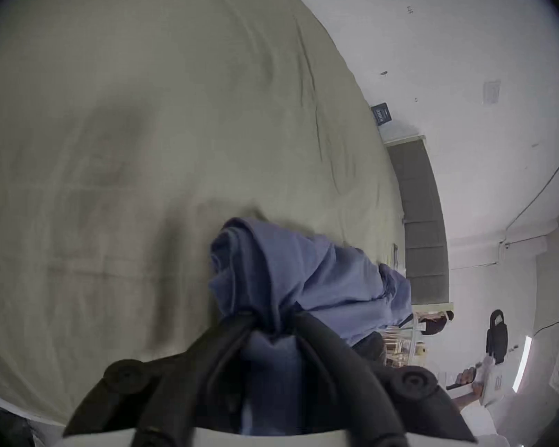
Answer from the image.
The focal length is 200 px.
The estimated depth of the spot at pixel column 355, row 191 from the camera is 0.37 m.
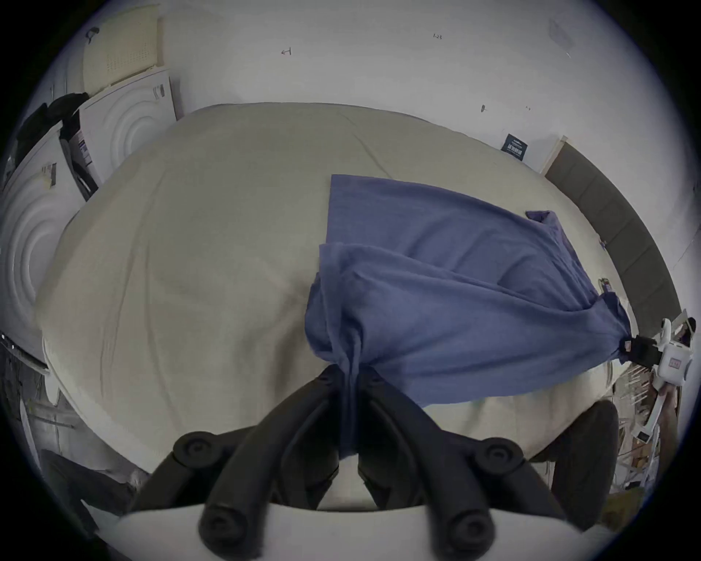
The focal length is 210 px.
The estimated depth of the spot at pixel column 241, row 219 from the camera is 0.23 m.
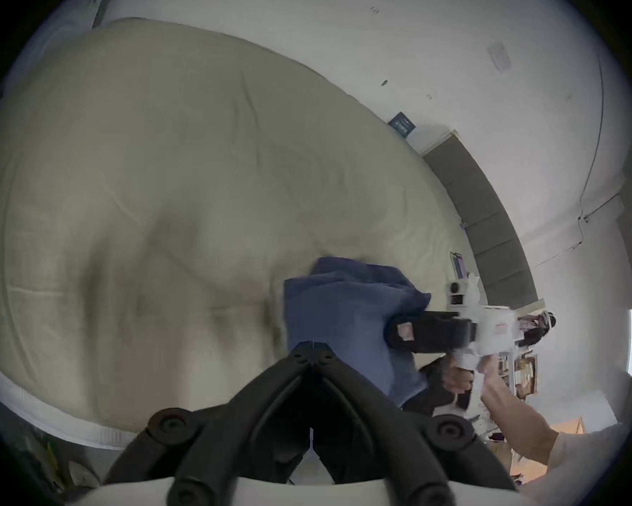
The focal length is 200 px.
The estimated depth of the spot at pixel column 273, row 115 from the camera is 0.30 m.
